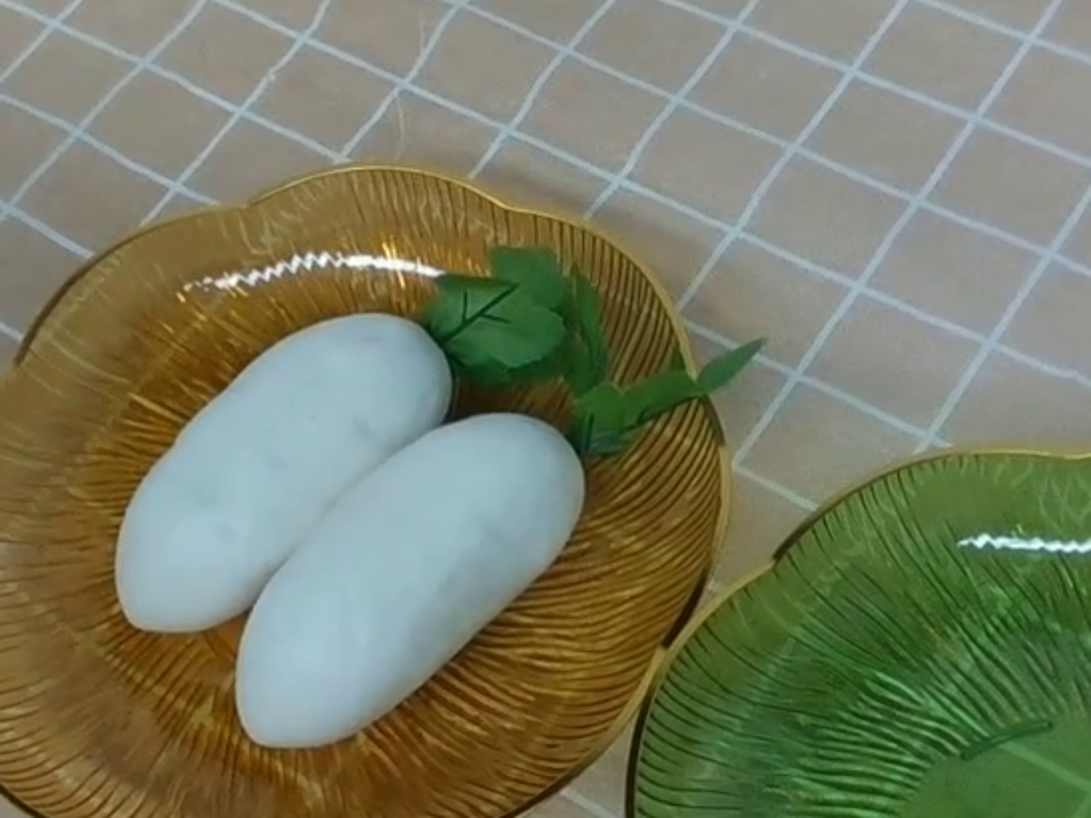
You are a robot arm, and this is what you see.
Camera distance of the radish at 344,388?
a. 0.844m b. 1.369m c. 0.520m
c
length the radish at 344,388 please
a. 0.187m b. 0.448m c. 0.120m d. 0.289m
c
